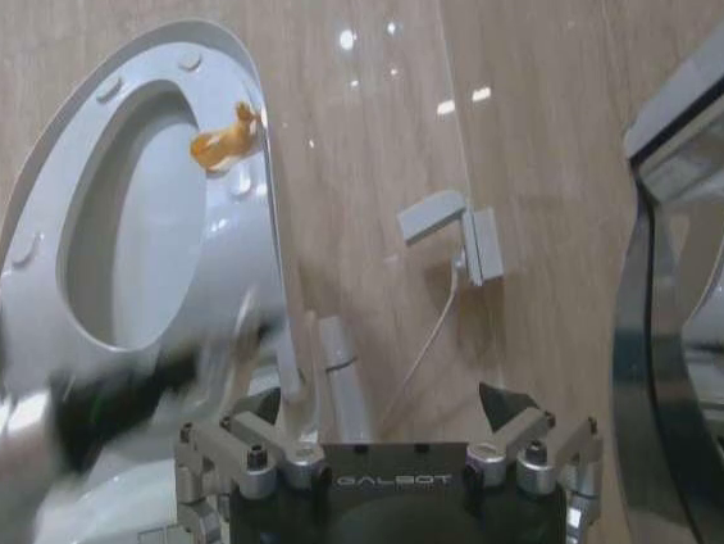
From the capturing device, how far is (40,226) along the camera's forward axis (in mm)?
536

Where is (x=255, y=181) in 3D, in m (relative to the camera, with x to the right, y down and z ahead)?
(-0.125, -0.080, 0.490)

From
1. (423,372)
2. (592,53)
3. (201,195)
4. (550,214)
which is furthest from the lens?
(423,372)

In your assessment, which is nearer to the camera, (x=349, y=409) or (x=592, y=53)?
(x=592, y=53)

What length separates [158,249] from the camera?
1.878 ft

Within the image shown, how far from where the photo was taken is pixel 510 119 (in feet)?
1.559

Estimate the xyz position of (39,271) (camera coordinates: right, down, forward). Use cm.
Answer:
(-39.7, -0.1, 50.9)

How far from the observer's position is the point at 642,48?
0.233m

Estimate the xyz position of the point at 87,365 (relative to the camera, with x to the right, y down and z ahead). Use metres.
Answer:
(-0.318, 0.081, 0.480)

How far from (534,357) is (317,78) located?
571 mm

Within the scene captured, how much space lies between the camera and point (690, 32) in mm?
199

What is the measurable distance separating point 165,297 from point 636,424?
550 millimetres

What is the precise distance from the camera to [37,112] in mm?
944

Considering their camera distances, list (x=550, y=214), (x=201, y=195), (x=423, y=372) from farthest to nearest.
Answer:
(x=423, y=372), (x=201, y=195), (x=550, y=214)

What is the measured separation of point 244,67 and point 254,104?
65mm

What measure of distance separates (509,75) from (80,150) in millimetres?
573

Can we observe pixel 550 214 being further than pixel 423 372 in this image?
No

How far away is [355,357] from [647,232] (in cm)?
56.9

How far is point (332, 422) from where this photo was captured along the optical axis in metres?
0.611

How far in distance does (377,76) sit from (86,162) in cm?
49.9

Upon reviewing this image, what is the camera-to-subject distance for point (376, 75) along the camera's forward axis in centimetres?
80.4

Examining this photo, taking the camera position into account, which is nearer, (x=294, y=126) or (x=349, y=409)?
(x=349, y=409)

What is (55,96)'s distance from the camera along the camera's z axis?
945 mm
